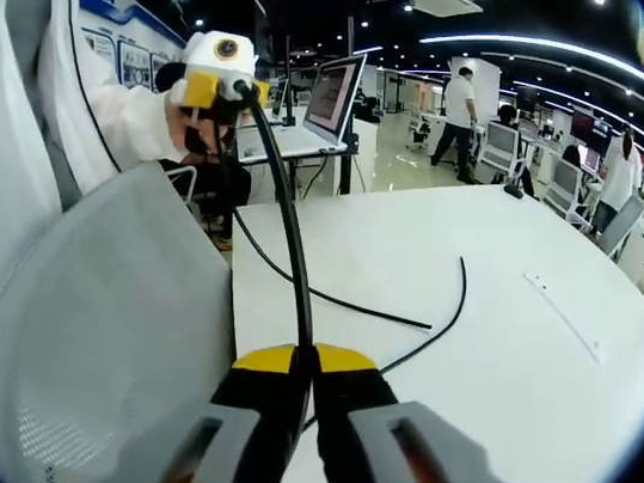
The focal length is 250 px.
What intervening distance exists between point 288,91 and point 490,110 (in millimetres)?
5628

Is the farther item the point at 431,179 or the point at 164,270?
the point at 431,179

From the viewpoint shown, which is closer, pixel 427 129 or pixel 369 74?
pixel 427 129

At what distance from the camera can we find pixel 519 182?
2.241 m

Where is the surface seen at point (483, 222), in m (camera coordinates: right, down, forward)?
(0.454, -0.048, 0.601)

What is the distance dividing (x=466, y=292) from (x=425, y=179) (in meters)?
3.137

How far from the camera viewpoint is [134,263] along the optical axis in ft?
0.738

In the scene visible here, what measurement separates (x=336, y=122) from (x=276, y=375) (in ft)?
2.030

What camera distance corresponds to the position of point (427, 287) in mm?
403

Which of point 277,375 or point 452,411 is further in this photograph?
point 452,411

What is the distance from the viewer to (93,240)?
17.4cm

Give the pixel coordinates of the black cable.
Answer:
(295, 244)

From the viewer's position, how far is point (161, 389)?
0.632 ft

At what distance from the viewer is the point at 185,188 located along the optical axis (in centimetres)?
153.1

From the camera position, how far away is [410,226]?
1.875 ft

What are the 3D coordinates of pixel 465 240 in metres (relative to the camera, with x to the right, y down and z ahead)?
(0.339, 0.001, 0.525)

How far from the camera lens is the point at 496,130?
2035 mm

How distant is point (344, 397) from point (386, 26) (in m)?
5.784
